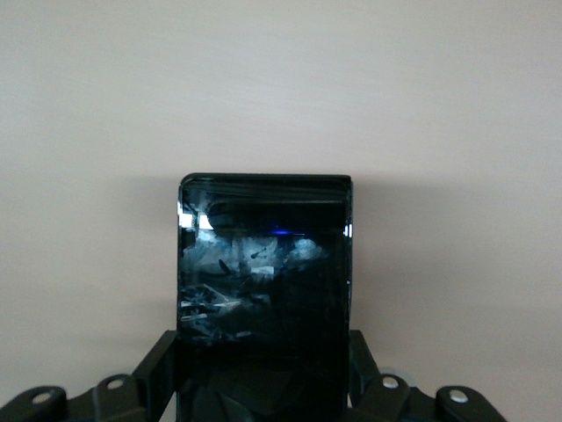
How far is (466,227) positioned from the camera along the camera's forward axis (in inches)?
7.58

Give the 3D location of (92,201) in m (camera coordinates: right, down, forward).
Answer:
(-0.111, -0.008, 0.197)

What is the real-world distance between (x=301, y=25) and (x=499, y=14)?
0.099m

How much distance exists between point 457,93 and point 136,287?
0.213 meters

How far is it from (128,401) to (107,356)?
0.460 feet

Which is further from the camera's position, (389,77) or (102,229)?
(102,229)

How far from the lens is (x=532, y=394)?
21.2 cm

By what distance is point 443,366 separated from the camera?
0.689ft

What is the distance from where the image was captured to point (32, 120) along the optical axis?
0.188 meters

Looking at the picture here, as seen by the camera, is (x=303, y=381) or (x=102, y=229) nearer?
(x=303, y=381)

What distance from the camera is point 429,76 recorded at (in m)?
0.177

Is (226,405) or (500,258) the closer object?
(226,405)

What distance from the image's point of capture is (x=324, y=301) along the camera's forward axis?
131 mm

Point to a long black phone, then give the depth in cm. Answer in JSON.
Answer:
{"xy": [262, 280], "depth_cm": 13.1}

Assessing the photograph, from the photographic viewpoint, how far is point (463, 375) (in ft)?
0.692

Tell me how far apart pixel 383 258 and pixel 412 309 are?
0.037 m

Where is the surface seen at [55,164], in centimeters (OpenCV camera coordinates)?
(-13.1, -2.9, 19.3)

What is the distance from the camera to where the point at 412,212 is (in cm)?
19.2
